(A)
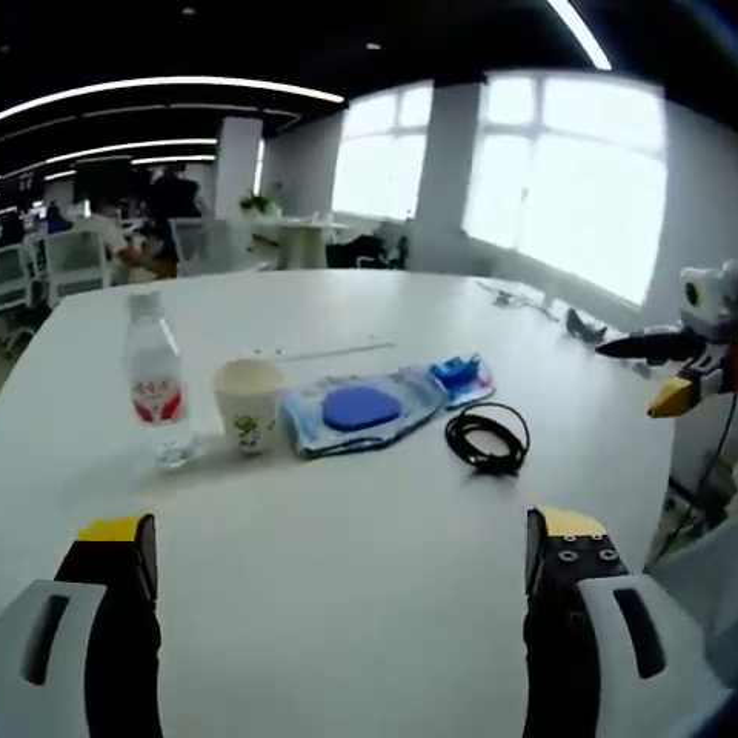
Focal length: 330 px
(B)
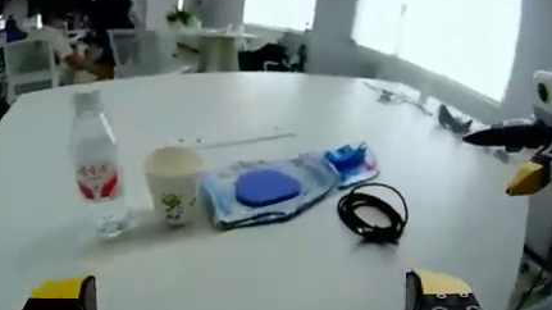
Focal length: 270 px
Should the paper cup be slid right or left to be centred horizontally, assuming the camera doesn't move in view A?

Right.

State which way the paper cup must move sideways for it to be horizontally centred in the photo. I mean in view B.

Right.

